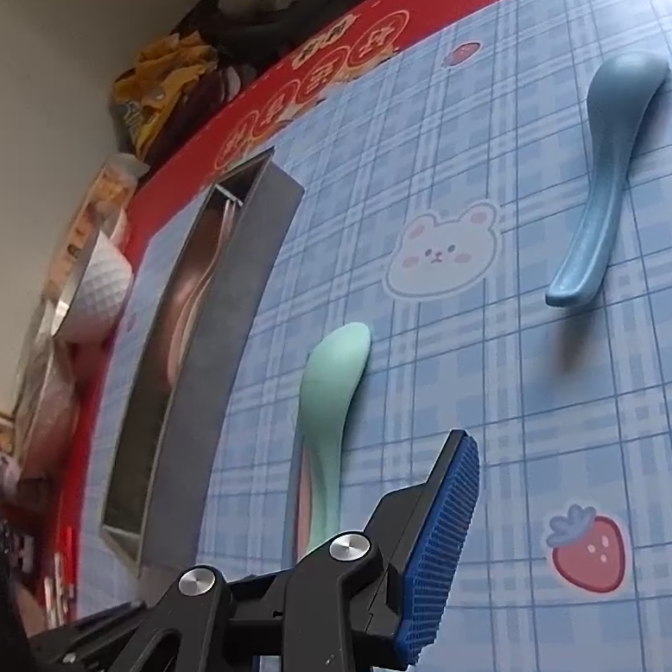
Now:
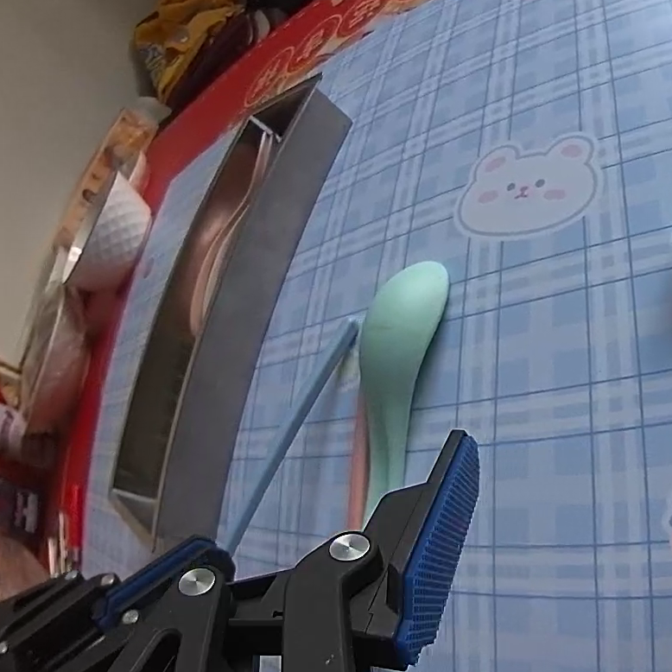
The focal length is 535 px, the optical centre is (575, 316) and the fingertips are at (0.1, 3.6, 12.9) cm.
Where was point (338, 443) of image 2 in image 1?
[287, 481]
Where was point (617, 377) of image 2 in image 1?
[505, 419]
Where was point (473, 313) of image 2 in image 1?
[396, 365]
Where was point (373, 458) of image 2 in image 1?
[314, 492]
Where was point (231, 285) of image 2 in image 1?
[201, 342]
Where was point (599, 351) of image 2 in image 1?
[491, 396]
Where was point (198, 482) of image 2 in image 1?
[177, 517]
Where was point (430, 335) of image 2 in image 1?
[353, 388]
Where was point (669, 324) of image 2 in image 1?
[547, 371]
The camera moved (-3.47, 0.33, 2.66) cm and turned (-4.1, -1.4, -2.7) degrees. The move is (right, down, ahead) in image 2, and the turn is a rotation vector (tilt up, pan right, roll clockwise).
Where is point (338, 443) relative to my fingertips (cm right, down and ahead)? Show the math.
In image 1: (287, 481)
Lens distortion: too large to triangulate
Estimated depth ≈ 20.4 cm
Right of the camera ≈ -9.9 cm
Down from the camera ≈ 5.3 cm
From the fingertips = (right, down, depth) − fingertips = (-9.9, 5.3, 20.4) − (0.1, 3.6, 12.9) = (-10.0, 1.7, 7.5) cm
Between the fingers? no
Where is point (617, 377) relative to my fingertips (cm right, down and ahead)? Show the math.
In image 1: (505, 419)
Lens distortion: small
Corrected for the turn = (505, 419) rotated by (4.1, 1.4, 2.7) degrees = (515, 376)
Shift in x = 515 − 617 = -102 px
Pixels from centre = 515 − 575 = -60 px
Depth = (focal length × move right − pixels from centre × move ahead) / shift = (535 × (-3.47) − (-60) × 2.66) / (-102) = (-1856.45 − (-159.6)) / (-102) = -1696.85 / (-102) = 16.6 cm
Right of the camera = (x − centre x) × depth / focal length = (617 − 575) × 16.6 / 535 = 1.3 cm
Down from the camera = (y − centre y) × depth / focal length = (377 − 316) × 16.6 / 535 = 1.9 cm
From the fingertips = (right, down, depth) − fingertips = (1.3, 1.9, 16.6) − (0.1, 3.6, 12.9) = (1.2, -1.7, 3.7) cm
Between the fingers? no
